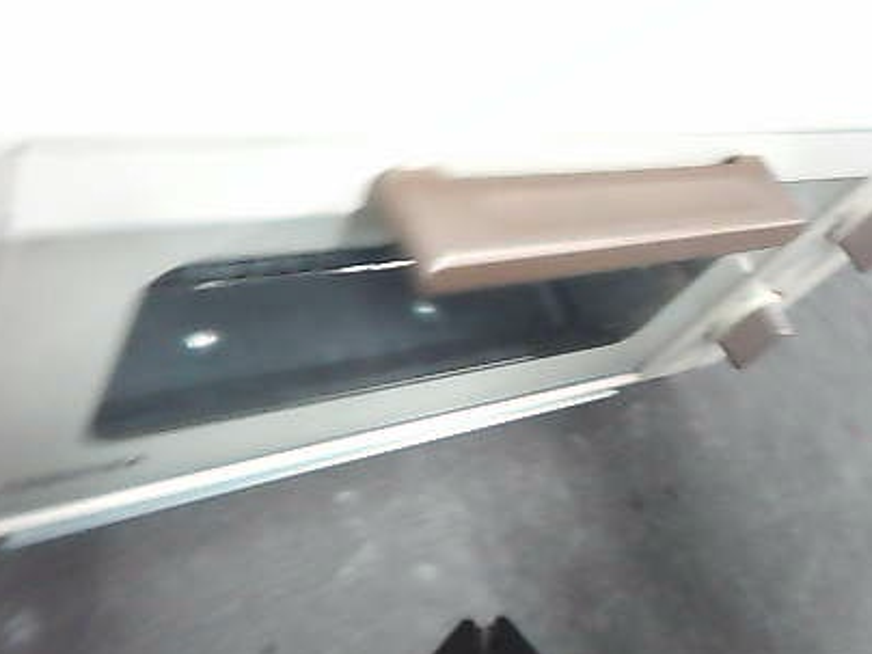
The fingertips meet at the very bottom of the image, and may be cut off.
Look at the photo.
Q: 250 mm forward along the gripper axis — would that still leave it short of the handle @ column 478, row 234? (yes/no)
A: no
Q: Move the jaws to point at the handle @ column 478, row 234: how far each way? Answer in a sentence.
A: Lining up the fingers on the handle @ column 478, row 234 means moving them 3 mm left and 32 mm up.
